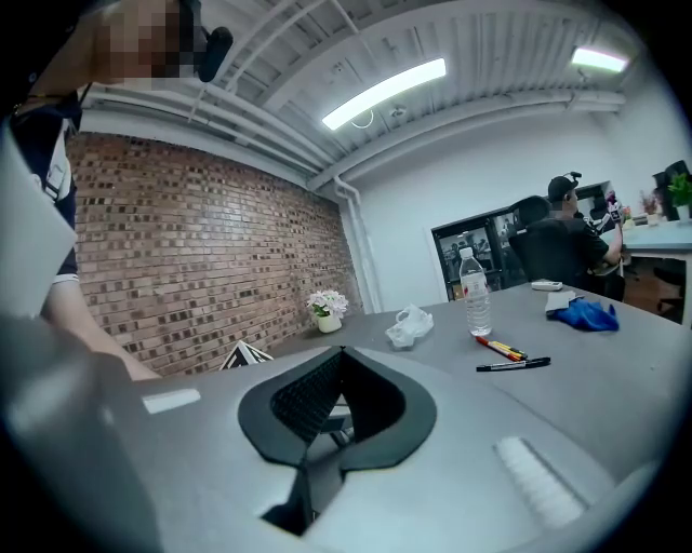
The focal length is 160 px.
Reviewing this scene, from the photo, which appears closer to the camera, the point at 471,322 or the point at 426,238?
the point at 471,322

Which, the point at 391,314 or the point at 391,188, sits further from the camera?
the point at 391,188

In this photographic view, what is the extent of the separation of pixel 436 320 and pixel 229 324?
1.282 meters

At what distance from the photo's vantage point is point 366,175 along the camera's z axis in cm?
250.3

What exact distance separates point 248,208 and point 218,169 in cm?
48.0

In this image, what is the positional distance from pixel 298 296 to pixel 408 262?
63.12 inches

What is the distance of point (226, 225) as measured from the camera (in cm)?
114.8

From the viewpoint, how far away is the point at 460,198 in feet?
6.125

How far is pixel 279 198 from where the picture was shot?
1725 millimetres

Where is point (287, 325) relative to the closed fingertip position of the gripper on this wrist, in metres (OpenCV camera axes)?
(-0.529, 0.468, 1.336)

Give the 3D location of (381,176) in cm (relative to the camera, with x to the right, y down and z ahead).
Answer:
(59.6, -151.4, 238.4)

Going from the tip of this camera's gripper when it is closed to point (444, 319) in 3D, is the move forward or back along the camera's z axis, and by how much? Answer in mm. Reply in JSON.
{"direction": "forward", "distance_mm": 408}

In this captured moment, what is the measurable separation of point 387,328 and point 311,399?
576 mm

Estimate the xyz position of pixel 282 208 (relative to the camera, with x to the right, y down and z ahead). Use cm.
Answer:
(-70.3, -70.4, 174.1)

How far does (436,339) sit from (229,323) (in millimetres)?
1272

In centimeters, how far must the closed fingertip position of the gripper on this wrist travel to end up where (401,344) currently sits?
38.0

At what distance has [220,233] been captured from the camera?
3.579 feet

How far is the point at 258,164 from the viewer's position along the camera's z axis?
59.80 inches

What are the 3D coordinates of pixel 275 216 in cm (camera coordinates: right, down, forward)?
(-73.8, -57.6, 162.3)

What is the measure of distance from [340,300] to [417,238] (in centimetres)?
192.1

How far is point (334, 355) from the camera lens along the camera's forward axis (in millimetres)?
95

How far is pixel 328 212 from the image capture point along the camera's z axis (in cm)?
257.0

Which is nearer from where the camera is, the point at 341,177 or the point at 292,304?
the point at 292,304

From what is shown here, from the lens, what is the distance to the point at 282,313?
1.437 meters

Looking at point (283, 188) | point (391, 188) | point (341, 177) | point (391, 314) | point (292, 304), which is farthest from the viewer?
point (391, 188)

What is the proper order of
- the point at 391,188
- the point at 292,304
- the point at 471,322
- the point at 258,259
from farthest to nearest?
the point at 391,188 → the point at 292,304 → the point at 258,259 → the point at 471,322

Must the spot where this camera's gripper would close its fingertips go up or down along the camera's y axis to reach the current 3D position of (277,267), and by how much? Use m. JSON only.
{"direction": "up", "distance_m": 0.082}
